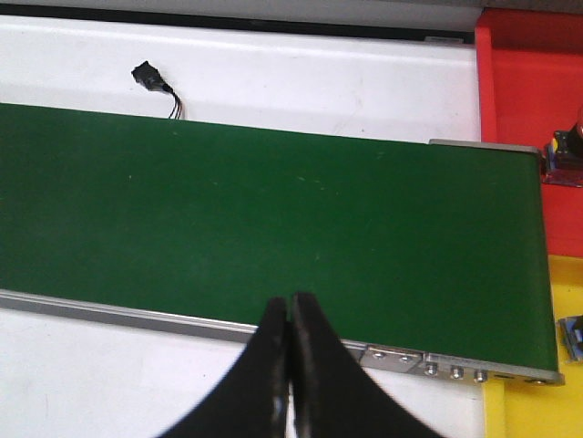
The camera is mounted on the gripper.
(1) Should the TCP slide left or right to align with the yellow tray at pixel (519, 411)?
Solution: right
(2) If the end effector wanted to touch the red plastic tray at pixel (529, 50), how should it shift along each of its own axes? (Unit: centimetres)
Solution: right: 23.4 centimeters; up: 6.0 centimeters; forward: 38.0 centimeters
(3) What is the projected distance from the fingertips to the yellow tray at pixel (519, 411) along the approach direction? (Unit: centimetres)
Solution: around 14.7 centimeters
(4) Find how much the yellow tray at pixel (519, 411) is above or below the end effector axis, per the wrist camera. (Unit: centimetres)
Solution: down: 17.0 centimeters
